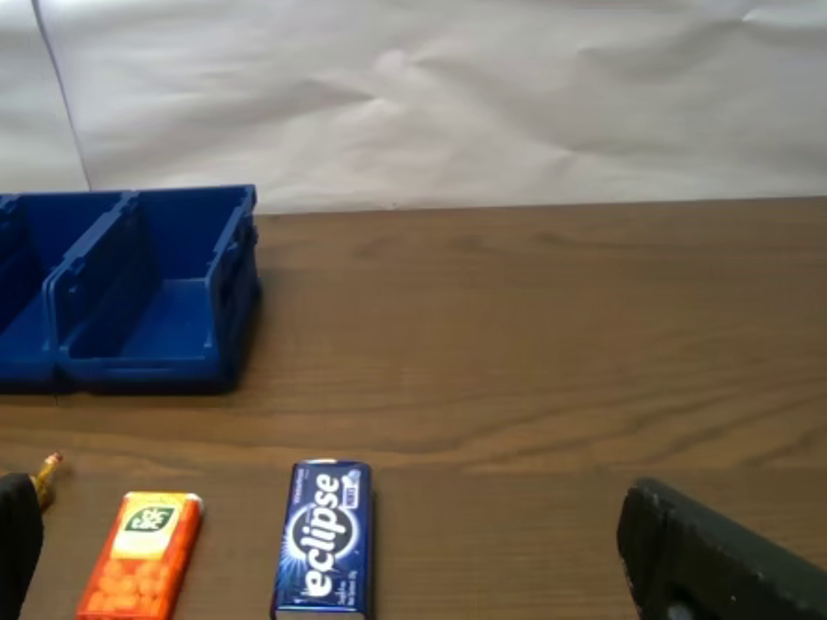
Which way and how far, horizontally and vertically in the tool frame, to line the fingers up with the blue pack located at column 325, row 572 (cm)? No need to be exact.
Left 1 centimetre, then down 14 centimetres.

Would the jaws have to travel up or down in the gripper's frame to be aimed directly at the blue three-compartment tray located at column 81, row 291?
Down.

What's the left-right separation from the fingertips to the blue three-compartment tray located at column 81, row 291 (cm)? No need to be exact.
Left 16 centimetres.

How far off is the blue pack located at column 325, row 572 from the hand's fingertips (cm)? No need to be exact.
17 centimetres.

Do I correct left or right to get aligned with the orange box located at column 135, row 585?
Left.

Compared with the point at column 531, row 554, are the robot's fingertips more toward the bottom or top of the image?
The robot's fingertips are closer to the top edge than the point at column 531, row 554.

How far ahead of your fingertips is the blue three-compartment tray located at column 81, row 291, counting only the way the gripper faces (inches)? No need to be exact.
10 inches.

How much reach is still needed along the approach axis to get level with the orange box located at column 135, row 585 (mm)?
90 millimetres.

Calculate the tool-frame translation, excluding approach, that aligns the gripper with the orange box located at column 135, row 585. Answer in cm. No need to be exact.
Left 9 centimetres, then down 16 centimetres.

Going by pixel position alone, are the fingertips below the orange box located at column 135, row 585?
No.

